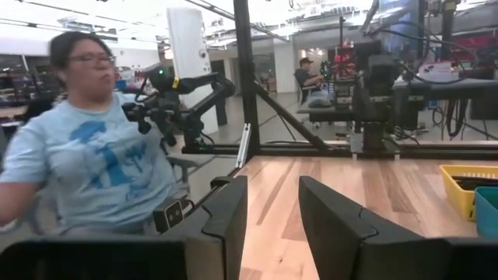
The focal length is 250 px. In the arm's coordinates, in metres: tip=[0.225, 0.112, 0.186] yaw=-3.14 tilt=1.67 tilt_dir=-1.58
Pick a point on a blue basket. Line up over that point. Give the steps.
Blue basket: at (486, 193)
Spot straight below the gripper: below the image
Error right in the image ~ 0.329 m
Error up in the image ~ 0.236 m
Image right, in the arm's axes = (cos(yaw), sin(yaw)) = (cos(-3.14), sin(-3.14)) = (-1.000, -0.002)
Image up, in the arm's axes = (-sin(yaw), cos(yaw)) = (0.002, -1.000)
Move = error right * image right + error up * image up = 0.329 * (-1.000, -0.002) + 0.236 * (0.002, -1.000) = (-0.329, -0.237) m
Goal = tip + move = (0.225, 0.112) + (-0.329, -0.237) = (-0.104, -0.125) m
Distance to move = sqrt((-0.329)**2 + (-0.237)**2) = 0.405 m
Lined up before moving (within 0.02 m)? 0.405 >= 0.02, so no
